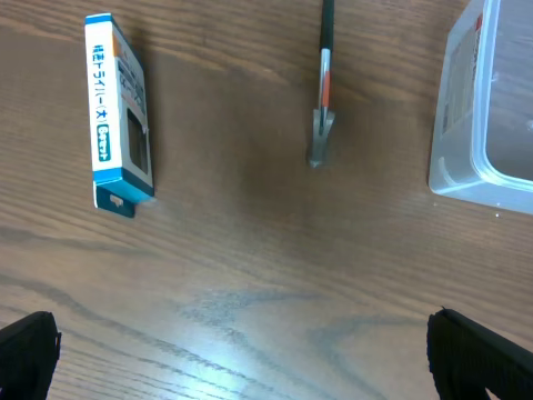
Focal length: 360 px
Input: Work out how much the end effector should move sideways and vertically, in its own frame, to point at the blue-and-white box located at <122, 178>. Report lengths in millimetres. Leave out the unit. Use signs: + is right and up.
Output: -88, -24
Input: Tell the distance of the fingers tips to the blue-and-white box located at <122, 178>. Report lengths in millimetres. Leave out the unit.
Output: 184
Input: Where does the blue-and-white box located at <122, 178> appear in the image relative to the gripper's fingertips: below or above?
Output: above
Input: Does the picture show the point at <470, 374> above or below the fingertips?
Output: below
